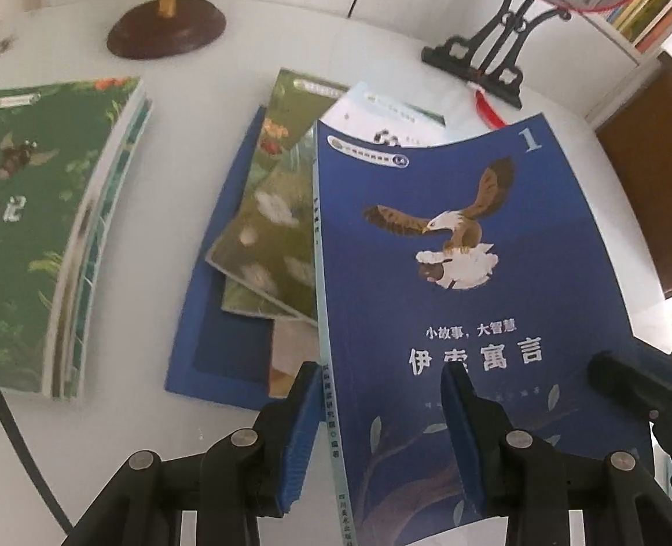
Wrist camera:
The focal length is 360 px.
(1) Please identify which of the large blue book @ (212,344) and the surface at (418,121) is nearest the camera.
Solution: The closer one is the large blue book @ (212,344).
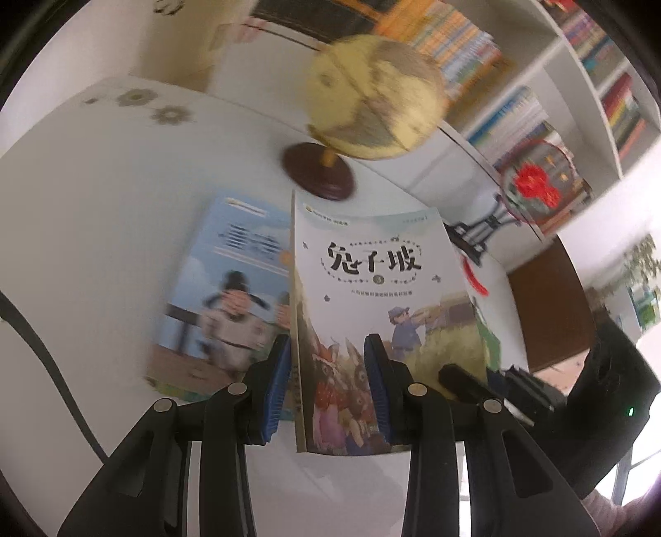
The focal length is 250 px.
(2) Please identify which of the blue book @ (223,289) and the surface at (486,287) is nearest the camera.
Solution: The closer one is the blue book @ (223,289).
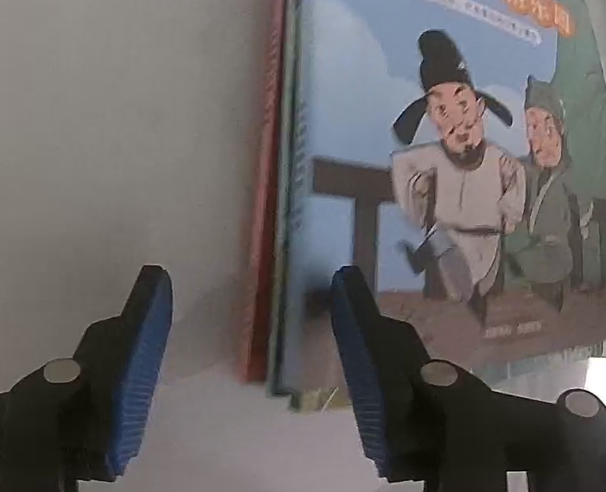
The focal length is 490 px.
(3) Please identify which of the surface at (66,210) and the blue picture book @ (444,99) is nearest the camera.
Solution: The closer one is the surface at (66,210).
